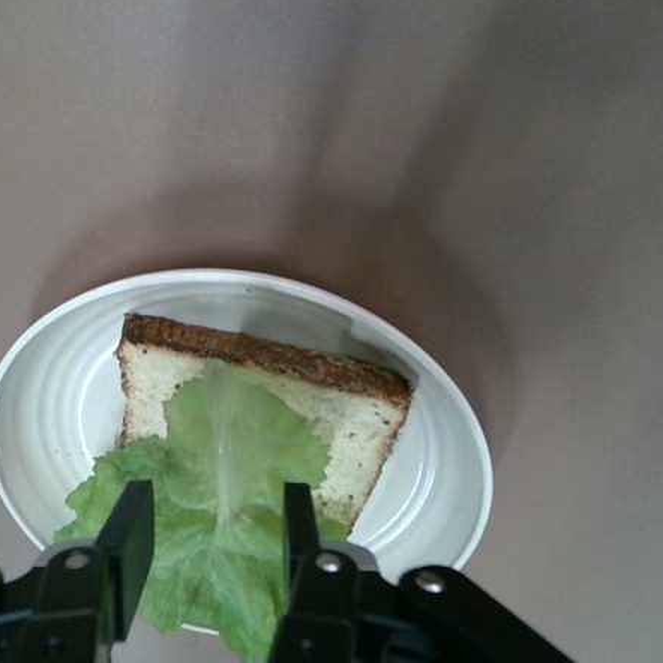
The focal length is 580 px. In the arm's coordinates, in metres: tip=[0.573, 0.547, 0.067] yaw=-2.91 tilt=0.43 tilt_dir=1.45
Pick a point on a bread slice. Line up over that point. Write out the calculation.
Bread slice: at (279, 393)
Going straight down, the gripper lands at: (226, 494)
Error right in the picture ≈ 0.009 m
Error up in the picture ≈ 0.001 m
Picture right, in the arm's axes = (cos(yaw), sin(yaw)) = (cos(-2.91), sin(-2.91)) = (-0.973, -0.230)
Picture up, in the arm's axes = (-sin(yaw), cos(yaw)) = (0.230, -0.973)
Move = error right × picture right + error up × picture up = 0.009 × (-0.973, -0.230) + 0.001 × (0.230, -0.973) = (-0.009, -0.003) m
Target = tip + move = (0.573, 0.547) + (-0.009, -0.003) = (0.564, 0.544) m
Length of the move = √((-0.009)² + (-0.003)²) = 0.009 m
Lined up before moving (within 0.02 m)? 0.009 < 0.02, so yes
